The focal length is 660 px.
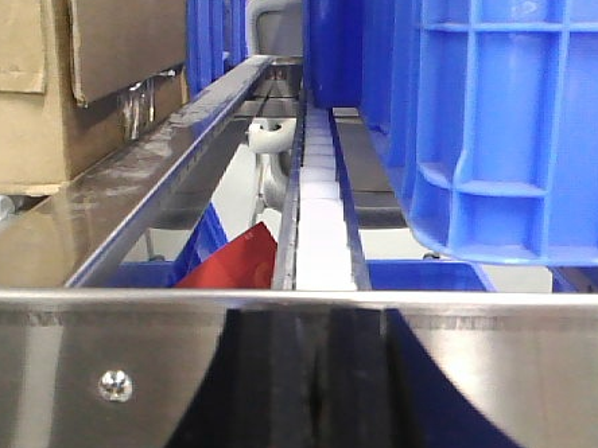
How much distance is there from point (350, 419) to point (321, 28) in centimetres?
58.7

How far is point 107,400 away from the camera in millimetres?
181

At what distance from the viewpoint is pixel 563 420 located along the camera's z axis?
0.188 meters

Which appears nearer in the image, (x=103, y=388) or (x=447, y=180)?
(x=103, y=388)

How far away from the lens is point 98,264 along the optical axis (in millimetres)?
229

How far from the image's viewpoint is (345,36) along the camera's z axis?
2.091ft

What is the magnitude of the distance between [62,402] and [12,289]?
3.4cm

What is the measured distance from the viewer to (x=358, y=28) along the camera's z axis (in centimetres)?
61.9

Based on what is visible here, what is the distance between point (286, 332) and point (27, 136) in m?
0.264

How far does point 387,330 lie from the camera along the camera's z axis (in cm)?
10.3

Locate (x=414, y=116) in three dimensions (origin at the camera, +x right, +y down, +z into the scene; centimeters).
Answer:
(5.0, -4.7, 28.5)

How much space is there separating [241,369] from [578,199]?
0.191 m

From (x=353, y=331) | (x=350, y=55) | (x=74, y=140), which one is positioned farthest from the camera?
(x=350, y=55)

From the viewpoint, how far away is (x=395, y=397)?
9.0 cm

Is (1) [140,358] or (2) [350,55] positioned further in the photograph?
(2) [350,55]

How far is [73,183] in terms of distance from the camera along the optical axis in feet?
0.949

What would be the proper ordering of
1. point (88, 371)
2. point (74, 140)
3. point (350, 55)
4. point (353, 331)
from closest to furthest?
point (353, 331)
point (88, 371)
point (74, 140)
point (350, 55)

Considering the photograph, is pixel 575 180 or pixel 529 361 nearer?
pixel 529 361

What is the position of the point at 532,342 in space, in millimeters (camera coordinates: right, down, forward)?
(64, 32, 184)

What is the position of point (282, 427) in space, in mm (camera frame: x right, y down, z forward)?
(-2, 24, 80)

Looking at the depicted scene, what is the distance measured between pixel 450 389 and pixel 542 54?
0.566 ft

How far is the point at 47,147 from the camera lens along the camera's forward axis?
1.058 ft

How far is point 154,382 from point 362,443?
0.116m
